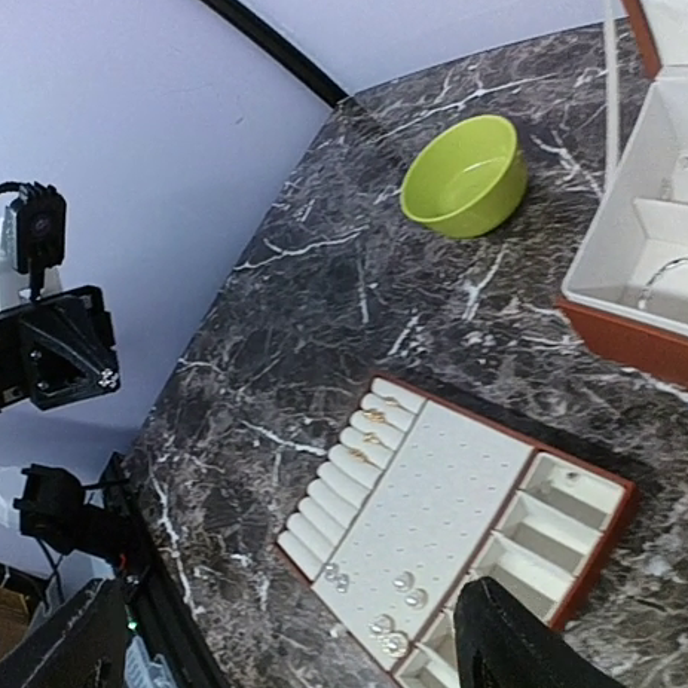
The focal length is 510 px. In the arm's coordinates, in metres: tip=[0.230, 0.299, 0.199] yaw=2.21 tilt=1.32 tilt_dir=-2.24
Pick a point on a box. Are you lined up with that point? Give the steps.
Box: at (670, 283)
Where the gripper would land if lowered straight down: (577, 648)
Gap right in the image ≈ 0.124 m
Gap up in the image ≈ 0.162 m
Image right, in the arm's axes = (cos(yaw), sin(yaw)) = (cos(2.21), sin(2.21)) = (-0.597, 0.803)
Image up, in the arm's axes = (-sin(yaw), cos(yaw)) = (-0.803, -0.597)
Move = gap right × image right + gap up × image up = 0.124 × (-0.597, 0.803) + 0.162 × (-0.803, -0.597) = (-0.204, 0.003) m
Target = tip + move = (0.230, 0.299) + (-0.204, 0.003) = (0.026, 0.302) m
Length of the move = √((-0.204)² + 0.003²) = 0.204 m
Lined up (within 0.02 m)? 0.204 ≥ 0.02, so no
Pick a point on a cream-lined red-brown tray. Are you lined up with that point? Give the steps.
Cream-lined red-brown tray: at (430, 498)
Where the gripper would land if lowered straight down: (577, 648)
Gap right in the image ≈ -0.058 m
Gap up in the image ≈ 0.106 m
Image right, in the arm's axes = (cos(yaw), sin(yaw)) = (cos(2.21), sin(2.21)) = (-0.597, 0.803)
Image up, in the arm's axes = (-sin(yaw), cos(yaw)) = (-0.803, -0.597)
Move = gap right × image right + gap up × image up = -0.058 × (-0.597, 0.803) + 0.106 × (-0.803, -0.597) = (-0.050, -0.110) m
Target = tip + move = (0.230, 0.299) + (-0.050, -0.110) = (0.180, 0.189) m
Length of the move = √((-0.050)² + (-0.110)²) = 0.121 m
Lined up (within 0.02 m)? 0.121 ≥ 0.02, so no
